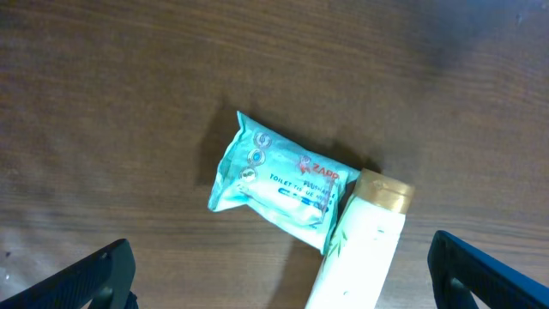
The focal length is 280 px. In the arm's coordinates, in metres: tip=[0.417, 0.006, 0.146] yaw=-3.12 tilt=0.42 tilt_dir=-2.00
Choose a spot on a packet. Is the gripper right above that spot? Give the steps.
Packet: pixel (275, 177)
Where the gripper would land: (243, 186)
Offset right in the image ≈ 0.025 m
Offset up in the image ≈ 0.006 m
Image right, in the arm's axes = (cos(yaw), sin(yaw)) = (cos(-3.12), sin(-3.12)) = (-1.000, -0.022)
Image up, in the arm's axes = (-sin(yaw), cos(yaw)) = (0.022, -1.000)
Move = offset right × image right + offset up × image up = 0.025 × (-1.000, -0.022) + 0.006 × (0.022, -1.000) = (-0.025, -0.007) m
Target = tip + move = (0.417, 0.006) + (-0.025, -0.007) = (0.392, -0.001) m
Length of the move = √((-0.025)² + (-0.007)²) = 0.026 m
Lined up (within 0.02 m)? 0.026 ≥ 0.02, so no
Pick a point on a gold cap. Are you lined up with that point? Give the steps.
Gold cap: pixel (378, 189)
Where the gripper would land: (243, 186)
Offset right in the image ≈ 0.113 m
Offset up in the image ≈ -0.004 m
Image right, in the arm's axes = (cos(yaw), sin(yaw)) = (cos(-3.12), sin(-3.12)) = (-1.000, -0.022)
Image up, in the arm's axes = (-sin(yaw), cos(yaw)) = (0.022, -1.000)
Move = offset right × image right + offset up × image up = 0.113 × (-1.000, -0.022) + (-0.004) × (0.022, -1.000) = (-0.113, 0.002) m
Target = tip + move = (0.417, 0.006) + (-0.113, 0.002) = (0.304, 0.008) m
Length of the move = √((-0.113)² + 0.002²) = 0.113 m
Lined up (within 0.02 m)? 0.113 ≥ 0.02, so no
